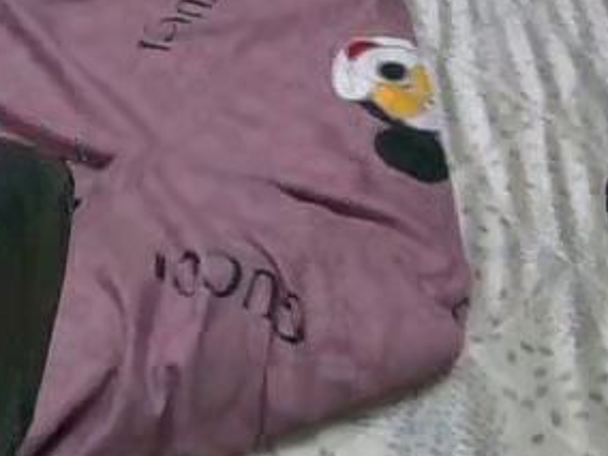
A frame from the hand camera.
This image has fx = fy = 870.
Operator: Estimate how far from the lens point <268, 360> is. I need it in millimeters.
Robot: 407 mm or so.
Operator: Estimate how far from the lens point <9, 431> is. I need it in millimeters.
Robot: 85 mm or so.
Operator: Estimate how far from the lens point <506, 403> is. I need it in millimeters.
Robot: 469 mm or so.
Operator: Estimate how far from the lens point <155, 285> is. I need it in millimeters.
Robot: 393 mm or so.
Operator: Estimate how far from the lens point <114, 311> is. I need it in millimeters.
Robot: 380 mm or so.
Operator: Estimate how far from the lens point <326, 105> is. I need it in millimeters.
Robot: 561 mm or so.
